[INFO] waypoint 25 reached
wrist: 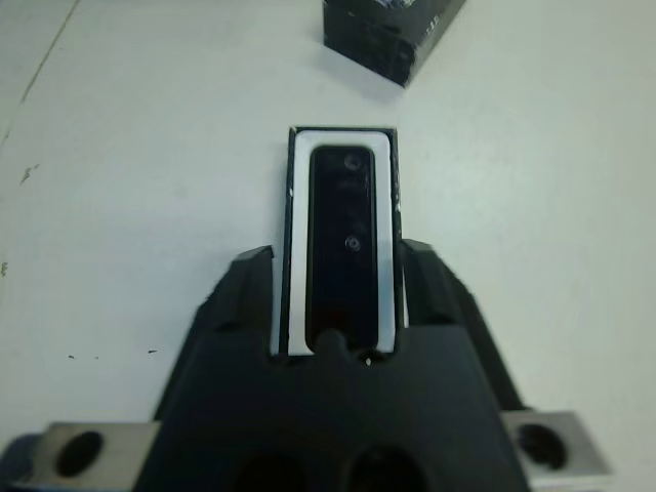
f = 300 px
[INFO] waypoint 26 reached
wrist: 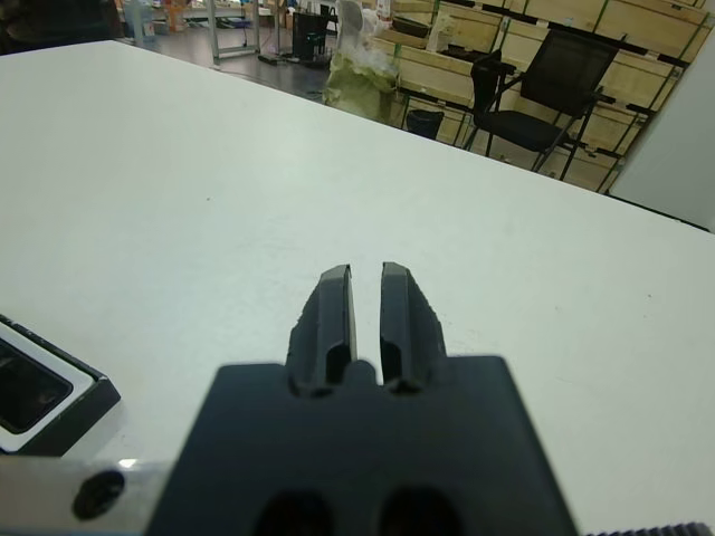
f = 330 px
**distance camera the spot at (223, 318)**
22.3 centimeters

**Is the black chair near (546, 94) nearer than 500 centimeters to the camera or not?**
yes

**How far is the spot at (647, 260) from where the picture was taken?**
38.3 centimeters

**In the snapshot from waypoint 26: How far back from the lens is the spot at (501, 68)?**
207.5 centimeters

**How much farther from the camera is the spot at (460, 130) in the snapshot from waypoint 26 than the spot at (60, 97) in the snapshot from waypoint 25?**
239.0 centimeters

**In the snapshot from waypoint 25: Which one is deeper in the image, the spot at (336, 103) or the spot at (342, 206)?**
the spot at (336, 103)

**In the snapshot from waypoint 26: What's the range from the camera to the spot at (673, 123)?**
195.6 centimeters

